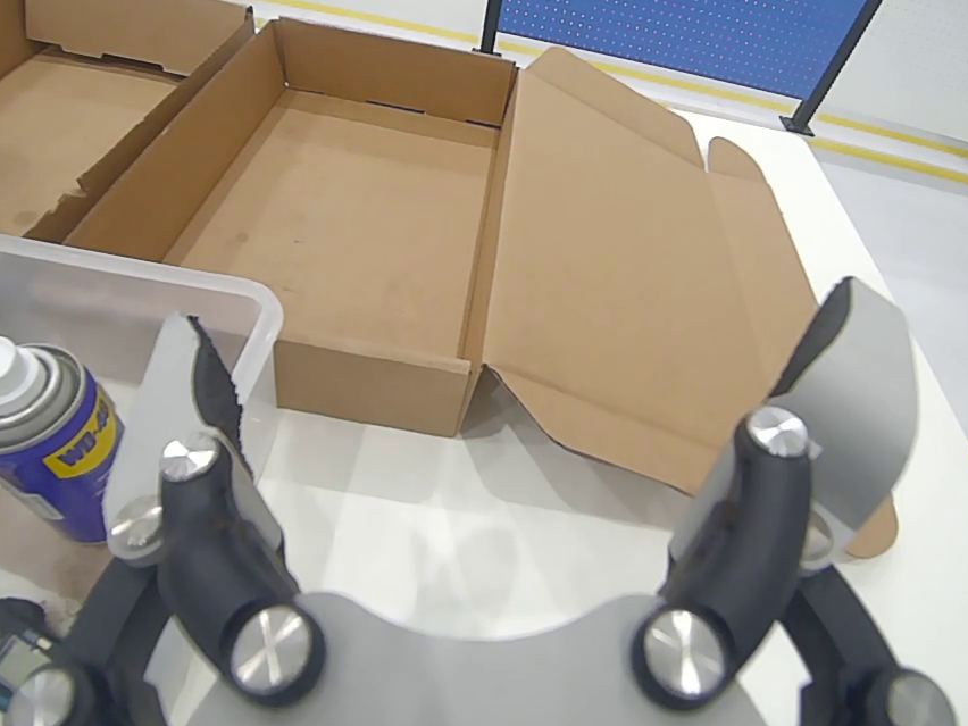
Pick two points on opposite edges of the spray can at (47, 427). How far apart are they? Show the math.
Physical size ≈ 4.5 cm
Endpoints: (1, 481), (91, 376)
Size in the image = sqrt((91 - 1)^2 + (481 - 376)^2) = 138 px
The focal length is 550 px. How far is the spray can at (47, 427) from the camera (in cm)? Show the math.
Depth = focal length * physical size / size in the image = 550 * 4.5 / 138 = 17.9 cm
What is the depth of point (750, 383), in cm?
34.4
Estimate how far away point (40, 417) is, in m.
0.171
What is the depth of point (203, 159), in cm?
37.7
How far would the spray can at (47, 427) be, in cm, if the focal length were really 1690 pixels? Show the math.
Depth = focal length * physical size / size in the image = 1690 * 4.5 / 138 = 55.1 cm
